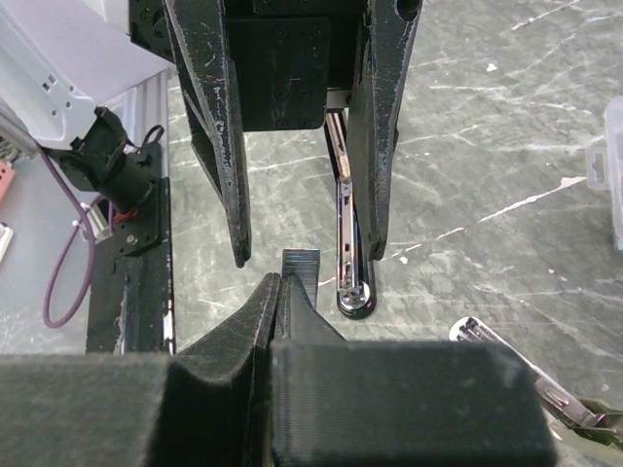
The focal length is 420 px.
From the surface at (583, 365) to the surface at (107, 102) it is 82 cm.
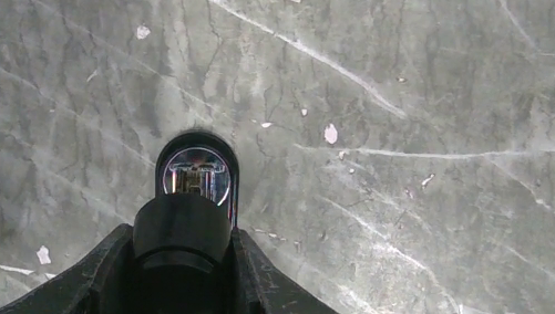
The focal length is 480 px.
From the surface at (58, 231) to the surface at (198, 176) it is 7 cm.
